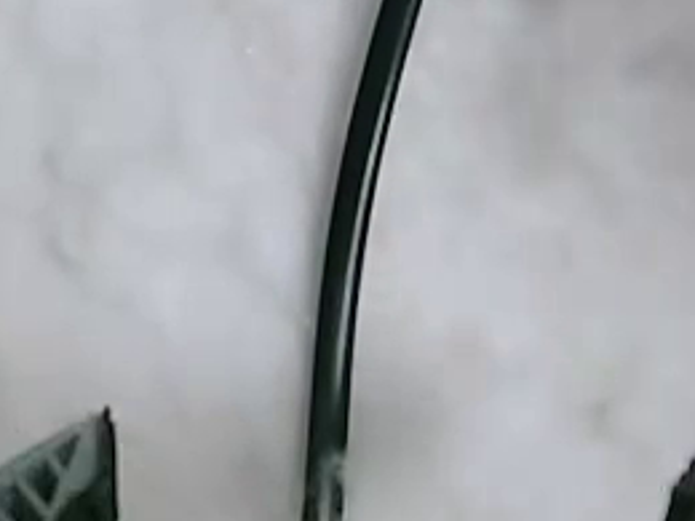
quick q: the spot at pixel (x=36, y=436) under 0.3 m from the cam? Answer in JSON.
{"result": true}
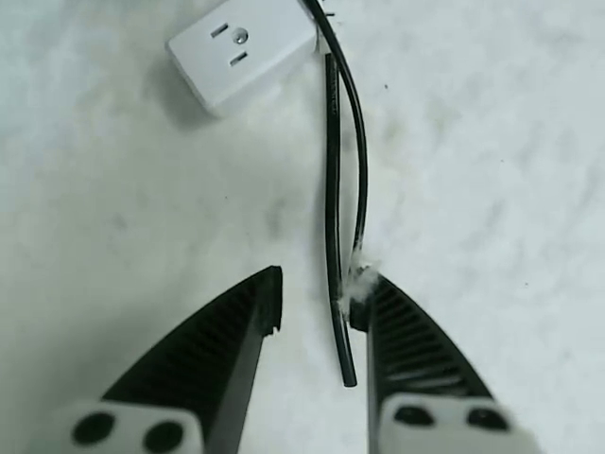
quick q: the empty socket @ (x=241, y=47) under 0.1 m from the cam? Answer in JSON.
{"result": false}
